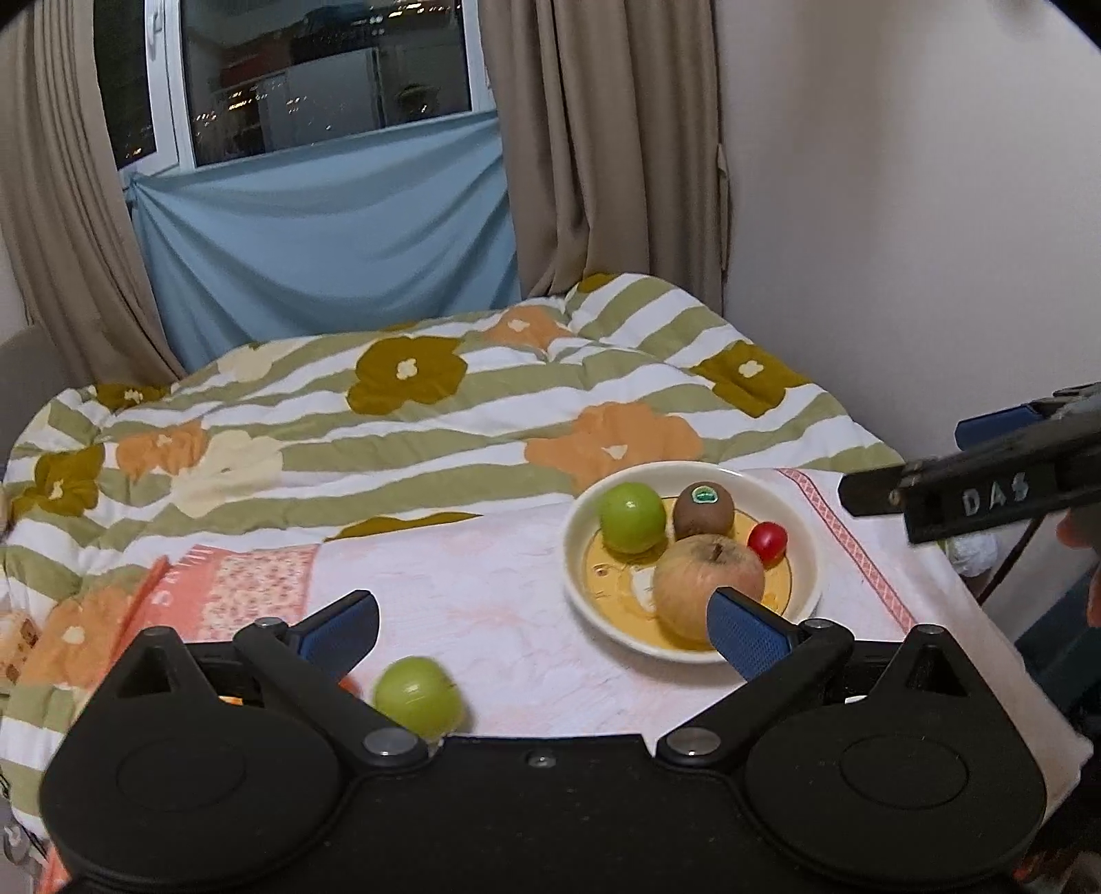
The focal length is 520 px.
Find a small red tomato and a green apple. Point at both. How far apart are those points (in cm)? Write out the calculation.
Small red tomato: pixel (768, 540), depth ~ 36.3 cm
Green apple: pixel (632, 516), depth ~ 37.2 cm
Difference in the image plane ~ 10.7 cm
Depth difference = 37.2 - 36.3 = 0.9 cm
Straight-line distance = sqrt(difference in the image plane**2 + depth difference**2) = sqrt(10.7**2 + 0.9**2) = 10.7 cm
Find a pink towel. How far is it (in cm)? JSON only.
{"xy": [448, 591], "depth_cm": 38.4}
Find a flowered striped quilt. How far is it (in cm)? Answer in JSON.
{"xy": [412, 412], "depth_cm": 92.1}
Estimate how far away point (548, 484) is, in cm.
75.4
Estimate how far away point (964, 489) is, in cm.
11.5
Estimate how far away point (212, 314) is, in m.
1.306
